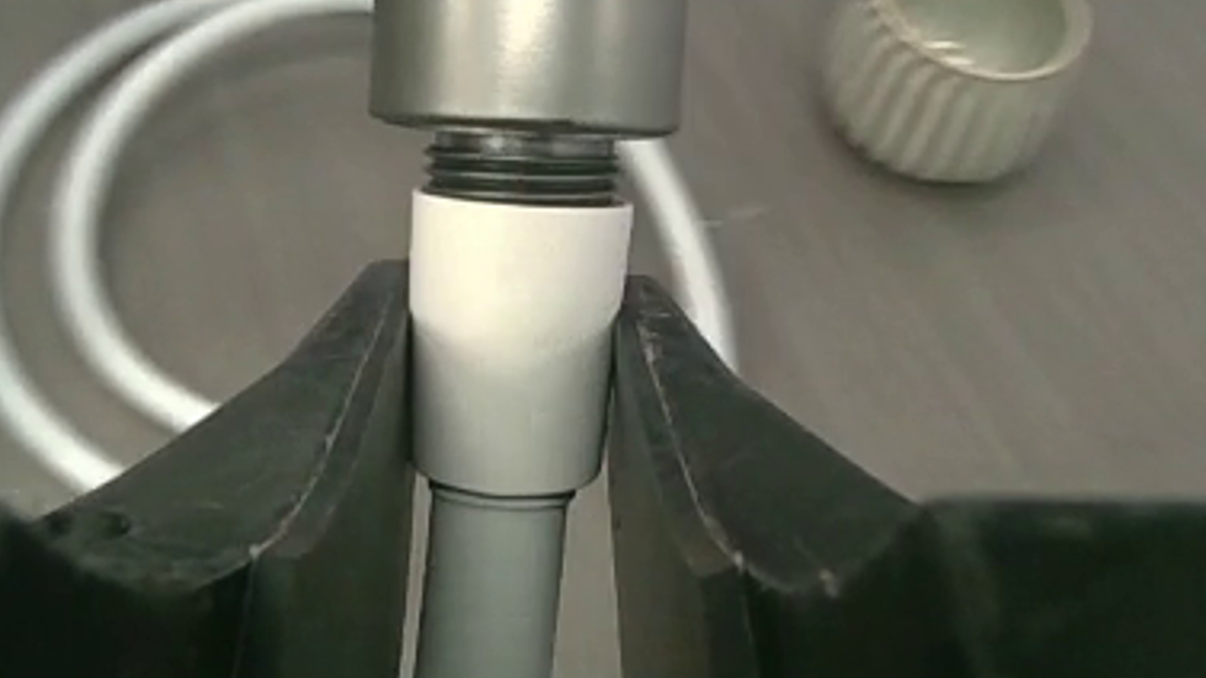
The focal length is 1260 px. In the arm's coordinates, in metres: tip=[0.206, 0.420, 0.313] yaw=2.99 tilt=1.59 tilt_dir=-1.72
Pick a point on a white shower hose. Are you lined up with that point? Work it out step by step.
White shower hose: pixel (187, 30)
Where the gripper would land if lowered vertically: (512, 306)
Gap right in the picture ~ -0.133 m
Gap up in the picture ~ 0.305 m
Picture right, in the arm's axes = (cos(yaw), sin(yaw)) = (cos(2.99), sin(2.99)) = (-0.989, 0.151)
Picture up, in the arm's axes = (-sin(yaw), cos(yaw)) = (-0.151, -0.989)
Move = gap right * picture right + gap up * picture up = -0.133 * (-0.989, 0.151) + 0.305 * (-0.151, -0.989) = (0.085, -0.322) m
Target = tip + move = (0.206, 0.420) + (0.085, -0.322) = (0.291, 0.098) m
Distance to move = sqrt(0.085**2 + (-0.322)**2) = 0.333 m
Lined up (within 0.02 m)? 0.333 >= 0.02, so no
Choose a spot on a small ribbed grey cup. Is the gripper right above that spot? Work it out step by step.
Small ribbed grey cup: pixel (983, 84)
Where the gripper would land if lowered vertically: (512, 306)
Gap right in the picture ~ 0.182 m
Gap up in the picture ~ 0.245 m
Picture right, in the arm's axes = (cos(yaw), sin(yaw)) = (cos(2.99), sin(2.99)) = (-0.989, 0.151)
Picture up, in the arm's axes = (-sin(yaw), cos(yaw)) = (-0.151, -0.989)
Move = gap right * picture right + gap up * picture up = 0.182 * (-0.989, 0.151) + 0.245 * (-0.151, -0.989) = (-0.217, -0.215) m
Target = tip + move = (0.206, 0.420) + (-0.217, -0.215) = (-0.011, 0.205) m
Distance to move = sqrt((-0.217)**2 + (-0.215)**2) = 0.305 m
Lined up (within 0.02 m)? 0.305 >= 0.02, so no
